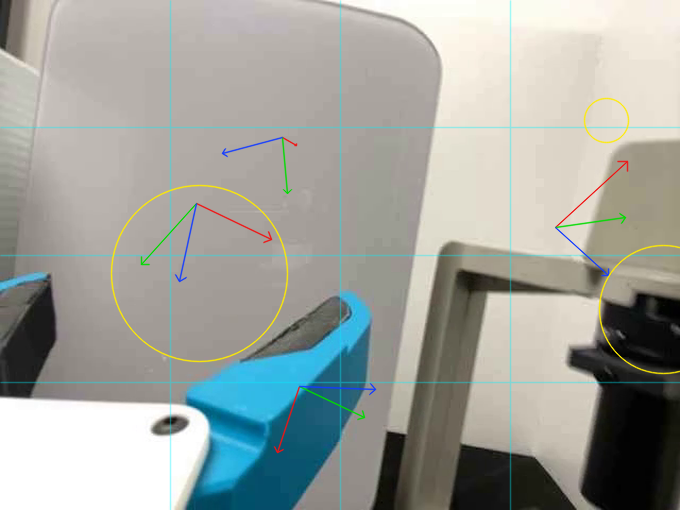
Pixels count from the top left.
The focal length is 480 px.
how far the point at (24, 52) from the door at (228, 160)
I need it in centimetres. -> 84.6 cm
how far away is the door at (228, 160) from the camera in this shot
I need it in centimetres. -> 32.0 cm
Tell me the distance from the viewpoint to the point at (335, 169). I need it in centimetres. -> 32.0 cm
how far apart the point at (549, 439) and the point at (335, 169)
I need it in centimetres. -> 59.8 cm
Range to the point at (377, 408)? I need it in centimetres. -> 33.9 cm
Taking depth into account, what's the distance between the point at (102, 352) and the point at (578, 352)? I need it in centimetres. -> 29.5 cm
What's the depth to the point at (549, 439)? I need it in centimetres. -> 70.9 cm
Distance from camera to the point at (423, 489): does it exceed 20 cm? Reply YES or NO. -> YES
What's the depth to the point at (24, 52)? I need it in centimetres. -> 90.5 cm
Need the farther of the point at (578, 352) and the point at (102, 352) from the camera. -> The point at (102, 352)
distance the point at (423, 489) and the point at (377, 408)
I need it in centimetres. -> 9.6 cm
